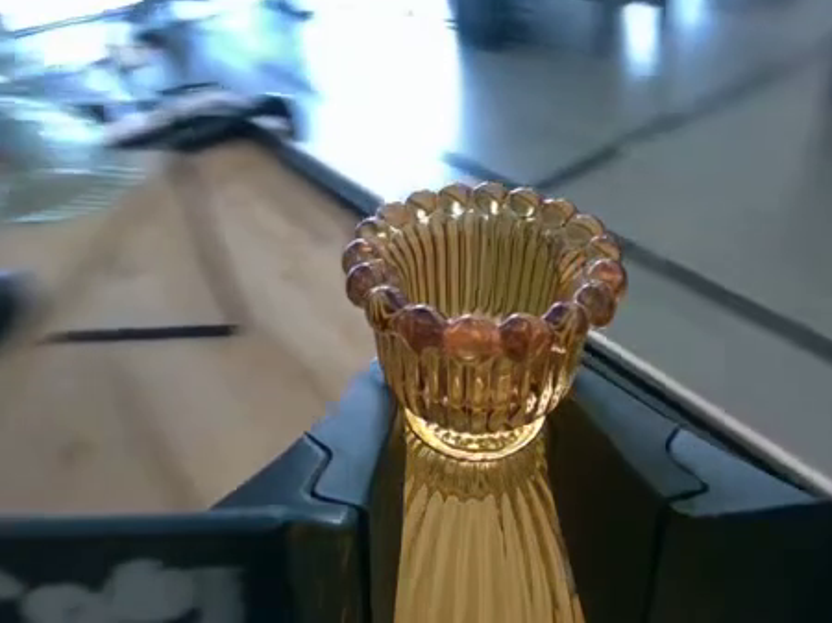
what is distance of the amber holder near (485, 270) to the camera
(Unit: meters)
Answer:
0.105 meters.
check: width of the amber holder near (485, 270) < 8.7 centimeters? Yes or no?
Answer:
Yes.
